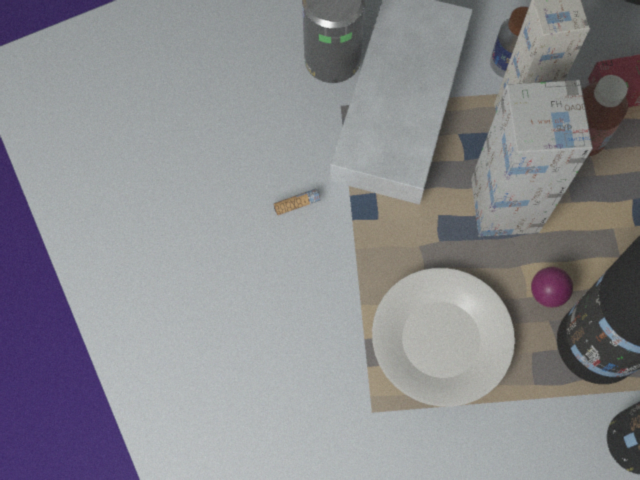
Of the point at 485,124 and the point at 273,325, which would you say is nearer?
the point at 273,325

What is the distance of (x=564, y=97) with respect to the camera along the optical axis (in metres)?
0.810

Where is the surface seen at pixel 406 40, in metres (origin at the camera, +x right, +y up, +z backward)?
(0.097, 0.224, -1.025)

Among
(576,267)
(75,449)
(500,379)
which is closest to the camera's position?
(500,379)

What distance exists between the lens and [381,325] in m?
0.938

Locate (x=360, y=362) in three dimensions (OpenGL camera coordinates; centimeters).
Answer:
(4.2, -12.7, -94.1)

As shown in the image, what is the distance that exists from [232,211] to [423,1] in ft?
1.069

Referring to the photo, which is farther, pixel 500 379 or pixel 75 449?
pixel 75 449

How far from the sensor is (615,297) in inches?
29.95

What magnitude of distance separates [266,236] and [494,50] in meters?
0.336

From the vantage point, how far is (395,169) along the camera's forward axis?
97.0 centimetres

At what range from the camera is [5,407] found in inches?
71.04

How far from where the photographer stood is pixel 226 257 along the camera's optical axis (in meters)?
0.982

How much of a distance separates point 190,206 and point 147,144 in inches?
3.62

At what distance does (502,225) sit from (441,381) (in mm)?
177

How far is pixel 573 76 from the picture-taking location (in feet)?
3.468

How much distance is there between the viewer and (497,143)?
86.8 cm

